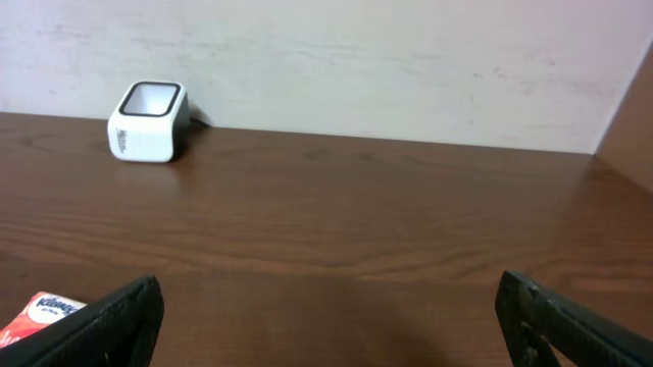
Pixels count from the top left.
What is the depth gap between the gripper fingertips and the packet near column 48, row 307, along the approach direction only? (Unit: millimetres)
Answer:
102 millimetres
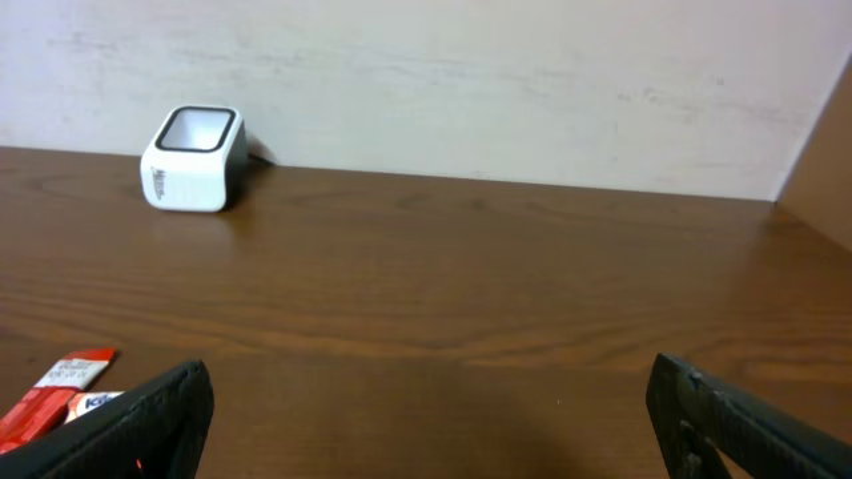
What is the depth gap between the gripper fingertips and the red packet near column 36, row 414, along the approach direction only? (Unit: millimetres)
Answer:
110 millimetres
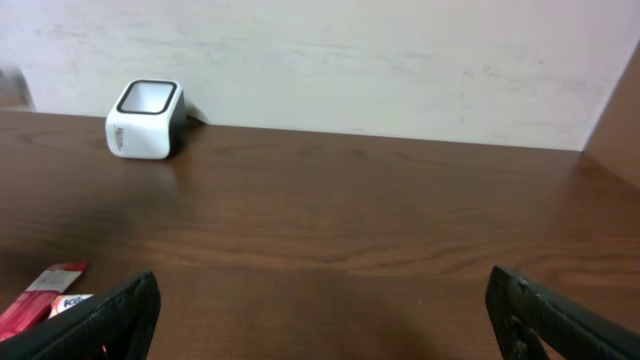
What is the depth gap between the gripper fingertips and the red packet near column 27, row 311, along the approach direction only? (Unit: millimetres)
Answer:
110 millimetres
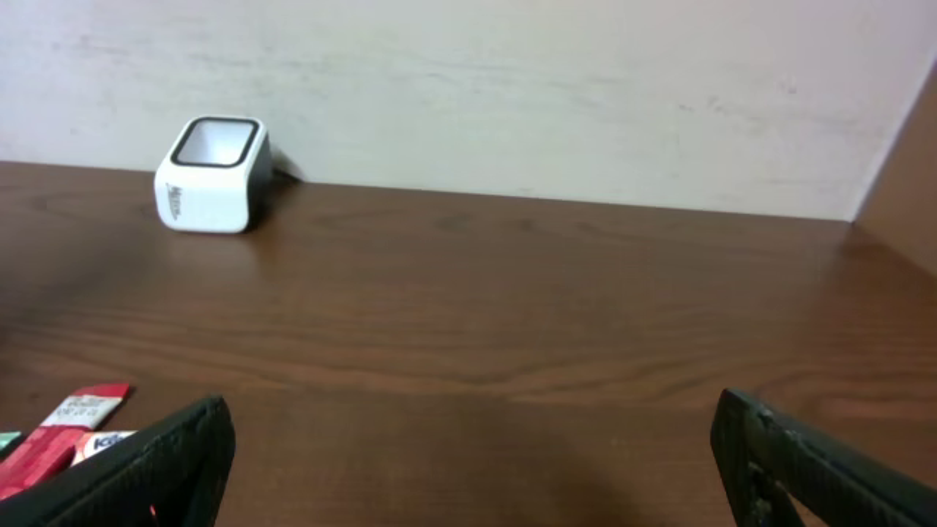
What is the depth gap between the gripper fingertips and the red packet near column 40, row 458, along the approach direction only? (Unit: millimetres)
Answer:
108 millimetres
